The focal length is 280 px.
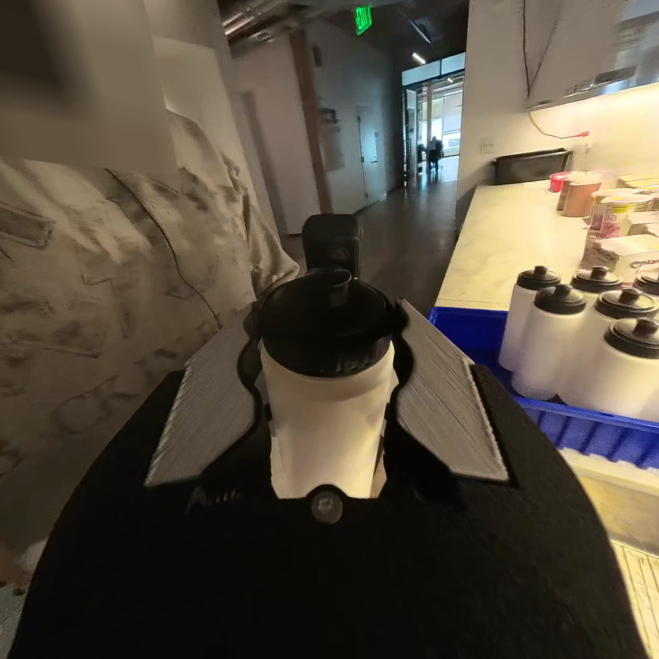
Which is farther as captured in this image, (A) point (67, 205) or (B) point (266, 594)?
(A) point (67, 205)

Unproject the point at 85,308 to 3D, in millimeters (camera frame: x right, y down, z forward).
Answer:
(-183, -16, 208)

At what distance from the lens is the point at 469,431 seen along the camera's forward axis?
7.1 centimetres

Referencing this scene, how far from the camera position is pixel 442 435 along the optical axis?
69 mm

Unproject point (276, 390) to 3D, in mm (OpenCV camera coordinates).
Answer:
(-27, 31, 141)

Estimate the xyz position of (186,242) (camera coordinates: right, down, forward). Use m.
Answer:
(-0.138, -0.084, 0.267)

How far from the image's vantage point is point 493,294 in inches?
34.72

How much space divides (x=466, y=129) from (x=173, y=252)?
124.64 inches

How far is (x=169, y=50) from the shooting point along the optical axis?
98.09 inches

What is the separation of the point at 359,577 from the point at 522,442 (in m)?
0.051

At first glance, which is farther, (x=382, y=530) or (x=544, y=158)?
(x=544, y=158)

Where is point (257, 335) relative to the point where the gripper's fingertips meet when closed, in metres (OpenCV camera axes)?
(-0.034, 0.017, -0.022)

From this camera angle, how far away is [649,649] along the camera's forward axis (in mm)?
375

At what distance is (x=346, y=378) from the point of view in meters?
0.126

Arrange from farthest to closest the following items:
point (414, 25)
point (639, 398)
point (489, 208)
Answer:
point (414, 25)
point (489, 208)
point (639, 398)

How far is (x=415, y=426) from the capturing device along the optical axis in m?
0.072

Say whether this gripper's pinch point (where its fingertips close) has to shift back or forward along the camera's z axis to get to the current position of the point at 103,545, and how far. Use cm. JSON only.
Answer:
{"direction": "back", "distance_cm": 10.3}

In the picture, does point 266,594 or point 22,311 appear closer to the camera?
point 266,594

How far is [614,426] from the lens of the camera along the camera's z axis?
1.266ft

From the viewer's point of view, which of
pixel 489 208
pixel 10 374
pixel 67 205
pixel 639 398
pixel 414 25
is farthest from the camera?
pixel 414 25

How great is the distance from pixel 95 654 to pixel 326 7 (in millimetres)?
4085

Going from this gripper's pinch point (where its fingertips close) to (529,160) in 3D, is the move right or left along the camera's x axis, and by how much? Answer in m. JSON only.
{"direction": "right", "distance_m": 1.546}

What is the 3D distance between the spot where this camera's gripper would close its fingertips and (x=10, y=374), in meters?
0.219

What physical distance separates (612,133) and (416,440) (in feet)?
7.082

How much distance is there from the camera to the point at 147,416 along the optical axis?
0.074 m

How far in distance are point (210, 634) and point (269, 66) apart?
556.5cm

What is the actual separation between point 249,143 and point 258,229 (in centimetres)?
375.6
